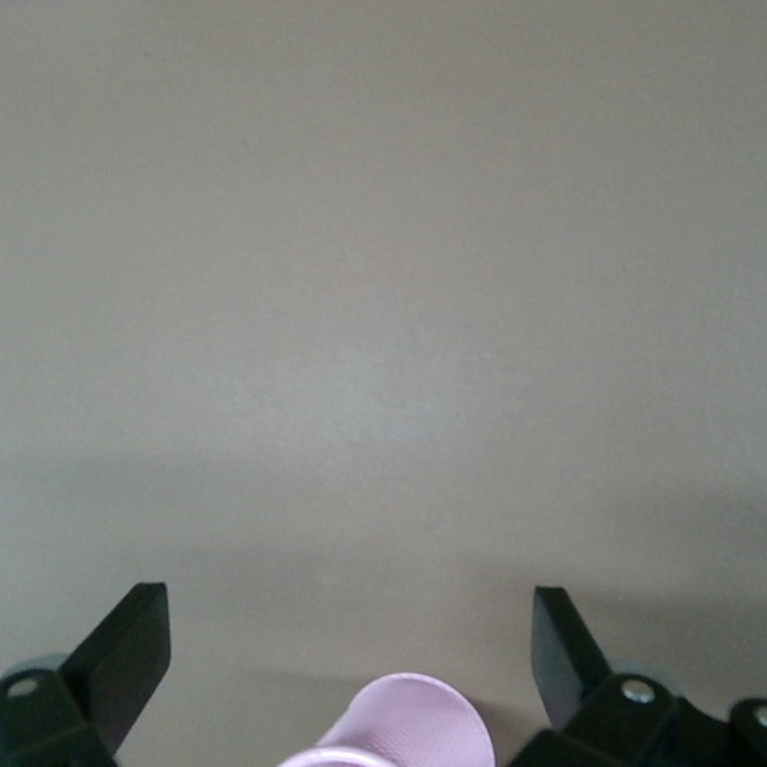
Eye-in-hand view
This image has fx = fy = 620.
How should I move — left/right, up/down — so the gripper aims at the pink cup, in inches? 0.7 inches right / 3.6 inches down
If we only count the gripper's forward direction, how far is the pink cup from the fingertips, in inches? 3.9 inches
